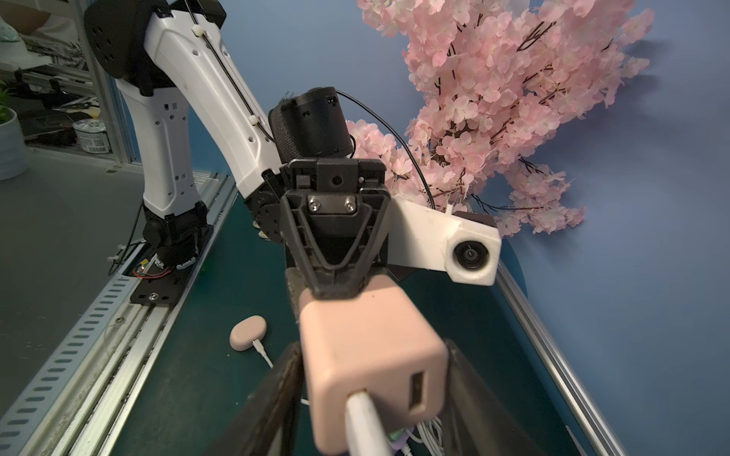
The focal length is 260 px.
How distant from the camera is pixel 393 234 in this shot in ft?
0.622

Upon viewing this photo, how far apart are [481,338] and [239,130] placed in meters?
0.634

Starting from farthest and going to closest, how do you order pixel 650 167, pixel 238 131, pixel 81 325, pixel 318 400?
pixel 650 167 → pixel 81 325 → pixel 238 131 → pixel 318 400

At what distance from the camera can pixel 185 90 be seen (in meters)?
0.278

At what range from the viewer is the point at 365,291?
0.362 ft

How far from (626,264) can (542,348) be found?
0.713ft

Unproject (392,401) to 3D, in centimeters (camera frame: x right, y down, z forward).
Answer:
(0.8, 5.2, 7.6)

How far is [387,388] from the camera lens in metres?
0.075

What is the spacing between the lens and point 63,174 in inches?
24.98

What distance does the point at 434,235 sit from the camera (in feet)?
0.600

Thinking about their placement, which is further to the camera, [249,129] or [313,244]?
[249,129]

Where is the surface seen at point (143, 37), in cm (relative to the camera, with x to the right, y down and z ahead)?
(-24.6, -18.1, 28.3)

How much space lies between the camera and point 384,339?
0.273 feet

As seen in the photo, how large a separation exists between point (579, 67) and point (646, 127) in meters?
0.192

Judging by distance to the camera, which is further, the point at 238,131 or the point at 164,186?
the point at 164,186

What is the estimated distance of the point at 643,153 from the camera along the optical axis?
460 millimetres

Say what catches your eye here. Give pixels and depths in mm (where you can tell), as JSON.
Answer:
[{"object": "pink charger adapter", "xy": [367, 347], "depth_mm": 80}, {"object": "pink oval case", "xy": [248, 333], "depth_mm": 450}, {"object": "white cable plug", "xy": [365, 424]}]

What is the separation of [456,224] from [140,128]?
1.474ft
